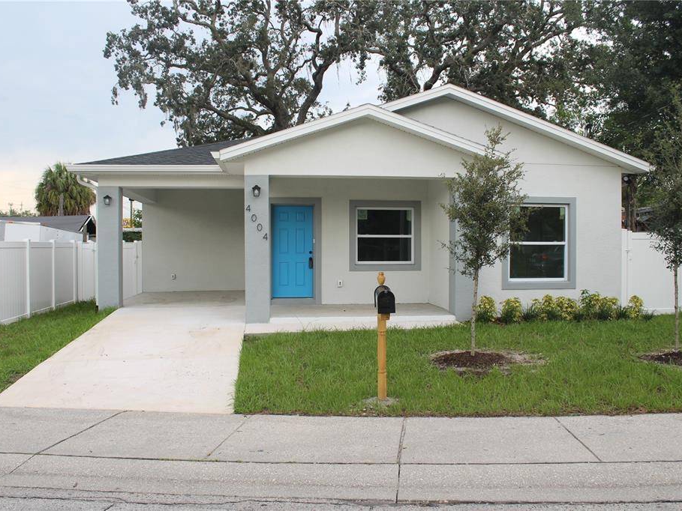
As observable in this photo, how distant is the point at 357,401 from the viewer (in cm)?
656

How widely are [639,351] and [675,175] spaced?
264cm

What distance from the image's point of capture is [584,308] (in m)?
11.6

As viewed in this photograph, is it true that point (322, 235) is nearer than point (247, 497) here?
No

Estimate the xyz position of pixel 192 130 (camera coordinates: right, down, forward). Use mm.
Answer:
(-6896, -5801, 27311)

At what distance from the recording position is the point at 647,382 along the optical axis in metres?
6.95

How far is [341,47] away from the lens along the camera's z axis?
89.0 ft

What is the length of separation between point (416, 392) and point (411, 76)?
2181cm

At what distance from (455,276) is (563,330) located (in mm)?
2161

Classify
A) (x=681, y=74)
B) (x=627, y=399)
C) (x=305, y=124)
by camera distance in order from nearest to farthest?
1. (x=627, y=399)
2. (x=305, y=124)
3. (x=681, y=74)

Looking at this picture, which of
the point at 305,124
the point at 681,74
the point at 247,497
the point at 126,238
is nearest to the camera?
the point at 247,497

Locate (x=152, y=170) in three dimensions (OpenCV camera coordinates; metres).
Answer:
(-3.75, -1.69, 11.72)

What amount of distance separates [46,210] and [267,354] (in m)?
37.0

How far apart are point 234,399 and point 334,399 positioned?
1.22 metres

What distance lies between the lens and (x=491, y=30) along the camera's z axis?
25.6 m

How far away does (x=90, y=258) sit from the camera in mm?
16310

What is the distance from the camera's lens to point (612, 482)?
4526 mm

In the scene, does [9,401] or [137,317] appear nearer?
[9,401]

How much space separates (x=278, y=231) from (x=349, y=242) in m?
1.62

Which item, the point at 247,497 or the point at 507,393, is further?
the point at 507,393

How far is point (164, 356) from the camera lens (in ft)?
29.2

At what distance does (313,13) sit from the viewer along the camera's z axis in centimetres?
2709

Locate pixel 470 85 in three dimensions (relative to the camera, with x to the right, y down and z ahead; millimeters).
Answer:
(5659, -7451, 25578)
